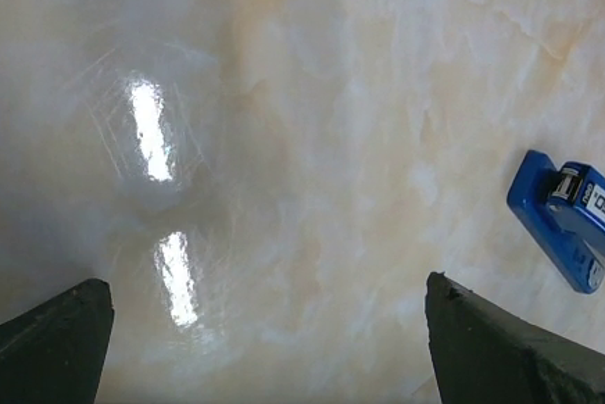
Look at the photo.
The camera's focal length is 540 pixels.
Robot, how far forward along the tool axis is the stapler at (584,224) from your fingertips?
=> 9.3 cm.
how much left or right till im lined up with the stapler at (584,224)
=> Right: 16.0 cm.
